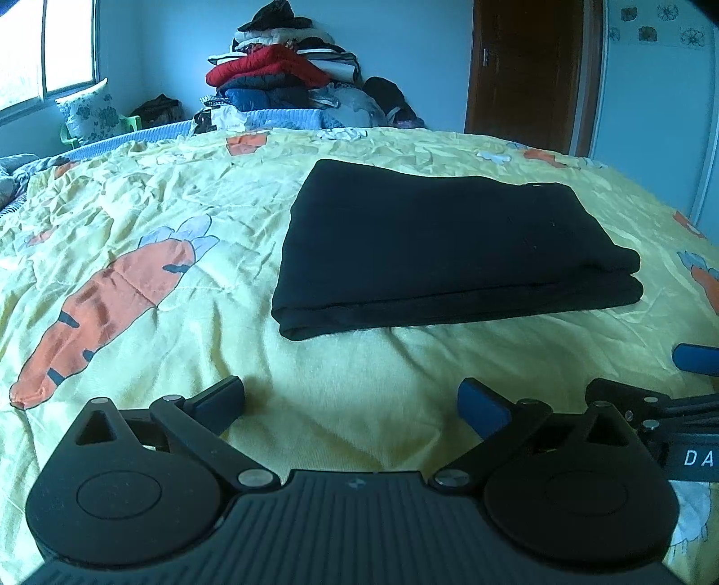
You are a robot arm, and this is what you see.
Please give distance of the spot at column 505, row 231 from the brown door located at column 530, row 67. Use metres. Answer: 2.606 metres
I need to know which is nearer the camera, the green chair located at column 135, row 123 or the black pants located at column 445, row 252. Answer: The black pants
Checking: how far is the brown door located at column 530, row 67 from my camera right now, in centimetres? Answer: 179.2 centimetres
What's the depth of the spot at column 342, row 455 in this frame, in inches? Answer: 5.0 inches
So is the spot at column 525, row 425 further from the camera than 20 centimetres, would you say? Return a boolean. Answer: False
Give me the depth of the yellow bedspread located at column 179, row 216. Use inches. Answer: 11.9 inches
